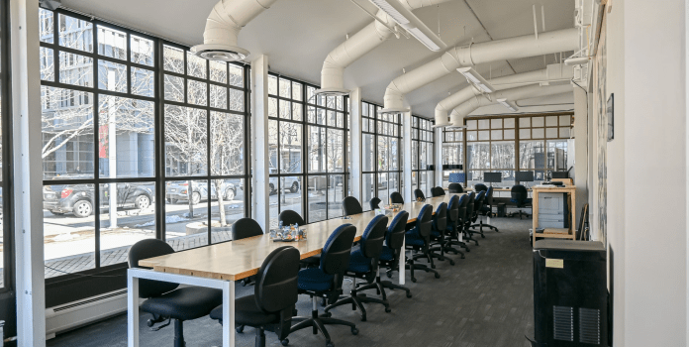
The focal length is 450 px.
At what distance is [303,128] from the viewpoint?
752 cm

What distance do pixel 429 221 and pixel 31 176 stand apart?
421 centimetres

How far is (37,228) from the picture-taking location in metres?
3.65

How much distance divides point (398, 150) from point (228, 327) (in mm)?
8940

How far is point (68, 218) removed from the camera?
4.21 m

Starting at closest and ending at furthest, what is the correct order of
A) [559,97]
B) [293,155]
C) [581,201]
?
1. [293,155]
2. [581,201]
3. [559,97]

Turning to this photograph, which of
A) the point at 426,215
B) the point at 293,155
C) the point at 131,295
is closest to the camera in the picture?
the point at 131,295

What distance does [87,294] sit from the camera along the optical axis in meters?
4.27

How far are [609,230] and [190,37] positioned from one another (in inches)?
181

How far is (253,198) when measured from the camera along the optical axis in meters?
6.33

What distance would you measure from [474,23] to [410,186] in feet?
16.1

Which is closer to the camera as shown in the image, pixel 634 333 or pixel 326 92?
pixel 634 333

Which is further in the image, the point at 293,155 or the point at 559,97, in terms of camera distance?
the point at 559,97

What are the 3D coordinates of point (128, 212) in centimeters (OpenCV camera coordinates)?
(-229, 41, 473)

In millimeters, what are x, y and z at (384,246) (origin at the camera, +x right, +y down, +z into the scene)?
(465, 844, 5180)

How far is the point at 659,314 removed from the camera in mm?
2037

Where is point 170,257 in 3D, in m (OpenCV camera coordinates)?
(-1.38, 0.66, 3.55)

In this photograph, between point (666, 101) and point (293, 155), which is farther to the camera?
point (293, 155)

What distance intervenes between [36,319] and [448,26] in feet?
22.4

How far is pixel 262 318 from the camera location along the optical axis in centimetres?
295

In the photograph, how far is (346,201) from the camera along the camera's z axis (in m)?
6.98

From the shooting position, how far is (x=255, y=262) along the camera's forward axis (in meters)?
3.34

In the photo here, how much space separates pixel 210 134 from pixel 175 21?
4.75ft
